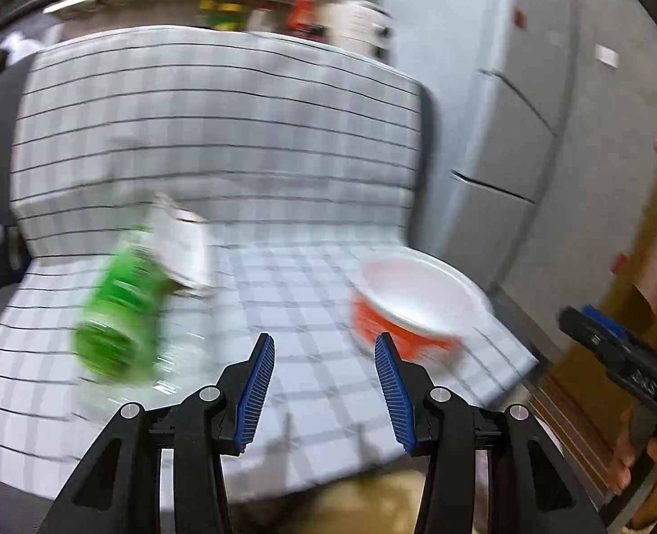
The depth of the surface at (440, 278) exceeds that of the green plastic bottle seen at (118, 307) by 14.8 cm.
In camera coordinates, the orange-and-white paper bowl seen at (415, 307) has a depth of 32.0 cm.
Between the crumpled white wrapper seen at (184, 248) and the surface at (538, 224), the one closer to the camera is the crumpled white wrapper seen at (184, 248).
